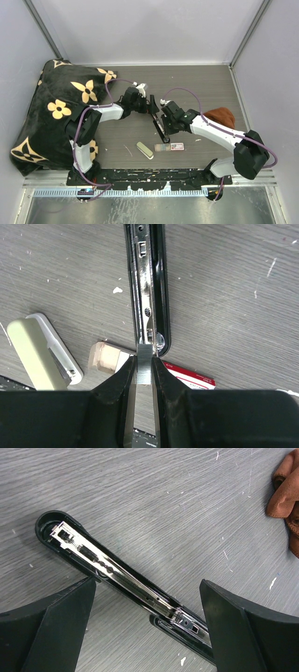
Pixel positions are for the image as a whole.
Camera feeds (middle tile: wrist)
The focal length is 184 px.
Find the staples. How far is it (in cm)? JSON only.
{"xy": [144, 357], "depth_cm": 14.0}
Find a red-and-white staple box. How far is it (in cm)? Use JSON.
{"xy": [194, 379], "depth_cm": 21.7}
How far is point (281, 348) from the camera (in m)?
0.200
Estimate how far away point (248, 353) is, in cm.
20.8
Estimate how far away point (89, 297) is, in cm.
21.1
